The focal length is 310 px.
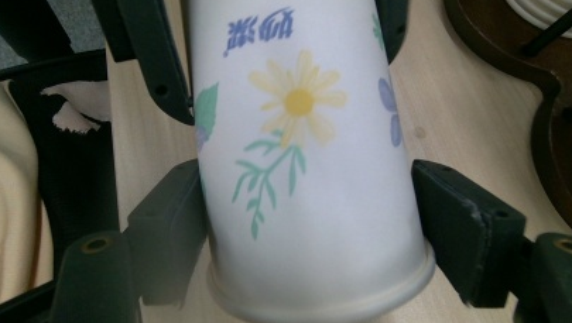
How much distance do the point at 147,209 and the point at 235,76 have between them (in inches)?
1.23

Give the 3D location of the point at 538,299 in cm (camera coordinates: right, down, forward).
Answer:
(4.5, 2.4, 5.5)

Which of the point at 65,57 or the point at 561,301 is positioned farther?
the point at 65,57

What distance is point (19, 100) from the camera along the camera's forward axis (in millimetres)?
235

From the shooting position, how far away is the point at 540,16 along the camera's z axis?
0.508 ft

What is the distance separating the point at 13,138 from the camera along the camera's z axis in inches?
7.57

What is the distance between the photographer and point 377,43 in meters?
0.067

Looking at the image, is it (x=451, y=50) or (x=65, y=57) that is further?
(x=65, y=57)

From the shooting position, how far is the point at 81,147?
214 mm

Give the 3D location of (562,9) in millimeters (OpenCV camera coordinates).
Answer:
(131, -72, 146)

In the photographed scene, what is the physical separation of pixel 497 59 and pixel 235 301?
17.6 cm

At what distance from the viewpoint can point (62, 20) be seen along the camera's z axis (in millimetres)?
845

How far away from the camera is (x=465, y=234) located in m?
0.064

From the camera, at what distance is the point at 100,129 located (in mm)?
231

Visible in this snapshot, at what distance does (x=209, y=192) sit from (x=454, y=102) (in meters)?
0.144

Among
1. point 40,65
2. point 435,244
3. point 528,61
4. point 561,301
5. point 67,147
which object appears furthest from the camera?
point 40,65

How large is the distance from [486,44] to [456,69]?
0.018 m

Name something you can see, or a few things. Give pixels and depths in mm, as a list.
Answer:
- cup (301, 165): 56 mm
